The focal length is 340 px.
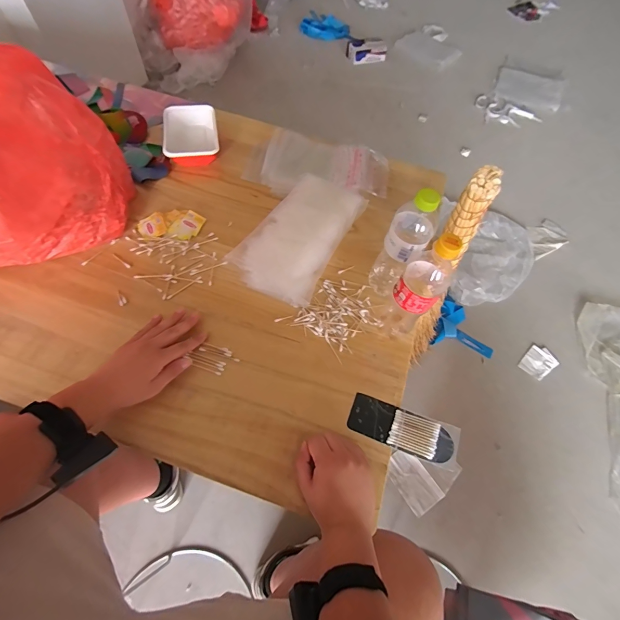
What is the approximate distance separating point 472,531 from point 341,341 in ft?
2.31

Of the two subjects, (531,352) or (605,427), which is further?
(531,352)

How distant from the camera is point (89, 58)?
5.109 feet

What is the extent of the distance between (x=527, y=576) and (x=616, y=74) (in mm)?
2347

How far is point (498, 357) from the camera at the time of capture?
1103 millimetres

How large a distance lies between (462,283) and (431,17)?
1867 mm

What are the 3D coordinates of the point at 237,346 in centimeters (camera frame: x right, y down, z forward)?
(-12.2, 6.1, 57.2)

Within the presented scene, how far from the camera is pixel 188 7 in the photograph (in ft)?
4.95

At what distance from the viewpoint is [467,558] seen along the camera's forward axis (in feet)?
2.80

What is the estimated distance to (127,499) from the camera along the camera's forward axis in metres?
0.69

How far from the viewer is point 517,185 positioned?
146.1cm

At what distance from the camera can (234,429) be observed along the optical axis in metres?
0.51

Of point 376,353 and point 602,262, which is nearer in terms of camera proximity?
point 376,353

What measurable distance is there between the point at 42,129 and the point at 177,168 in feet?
0.81

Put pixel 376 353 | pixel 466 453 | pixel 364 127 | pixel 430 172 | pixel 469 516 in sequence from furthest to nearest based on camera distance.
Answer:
pixel 364 127
pixel 466 453
pixel 469 516
pixel 430 172
pixel 376 353

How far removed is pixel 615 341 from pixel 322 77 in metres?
1.73

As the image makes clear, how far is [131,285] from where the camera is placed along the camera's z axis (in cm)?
60.9

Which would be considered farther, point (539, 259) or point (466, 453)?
point (539, 259)

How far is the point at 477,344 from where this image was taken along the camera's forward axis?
112.9 centimetres

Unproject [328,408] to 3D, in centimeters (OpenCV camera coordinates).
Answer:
(2.9, 15.5, 53.5)

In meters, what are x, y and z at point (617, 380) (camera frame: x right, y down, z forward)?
(0.955, 0.220, 1.053)

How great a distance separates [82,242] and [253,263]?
0.31 meters

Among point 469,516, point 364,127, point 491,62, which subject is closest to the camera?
point 469,516
